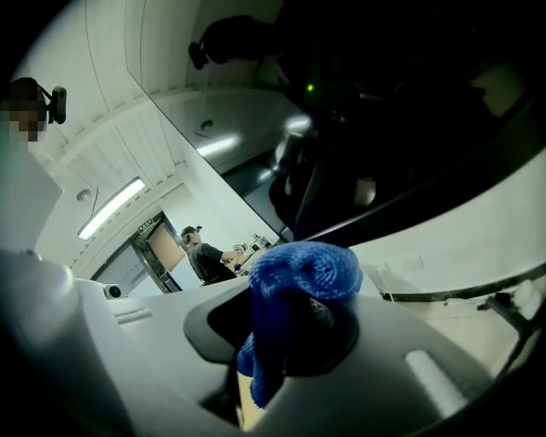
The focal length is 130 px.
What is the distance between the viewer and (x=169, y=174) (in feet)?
6.426

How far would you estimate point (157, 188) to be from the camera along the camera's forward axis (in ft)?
6.177

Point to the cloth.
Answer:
[299, 273]

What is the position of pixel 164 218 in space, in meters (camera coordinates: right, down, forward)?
(-2.232, 0.065, 2.164)

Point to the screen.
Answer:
[384,102]

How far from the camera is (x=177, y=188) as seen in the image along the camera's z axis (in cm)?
211.1

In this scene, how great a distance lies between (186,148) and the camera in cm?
161.3

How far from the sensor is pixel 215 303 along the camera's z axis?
63mm

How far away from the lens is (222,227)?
7.213 feet

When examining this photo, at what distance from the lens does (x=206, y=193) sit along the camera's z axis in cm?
206.5

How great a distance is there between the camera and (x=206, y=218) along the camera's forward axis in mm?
2155
